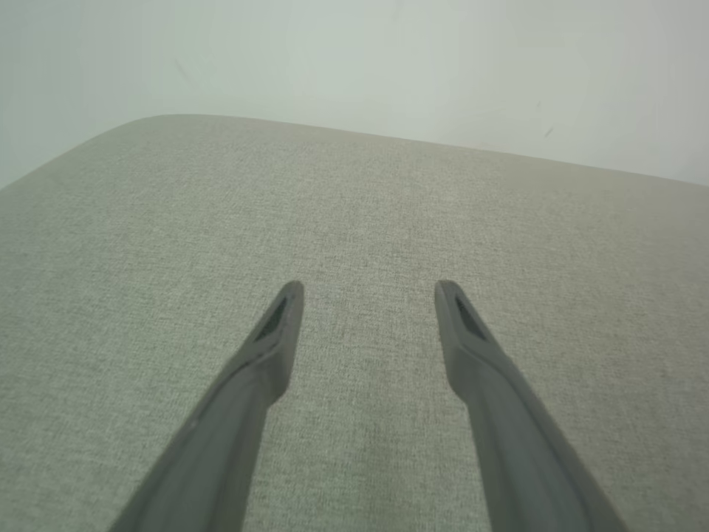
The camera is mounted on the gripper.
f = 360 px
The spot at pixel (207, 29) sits 21 inches from the camera.
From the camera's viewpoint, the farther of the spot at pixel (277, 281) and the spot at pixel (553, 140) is the spot at pixel (553, 140).
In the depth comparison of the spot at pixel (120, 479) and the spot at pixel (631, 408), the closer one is the spot at pixel (120, 479).
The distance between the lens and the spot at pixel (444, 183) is 13 inches.
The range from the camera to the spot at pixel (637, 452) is 6 inches.
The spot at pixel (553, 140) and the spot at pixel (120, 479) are 27 inches apart.
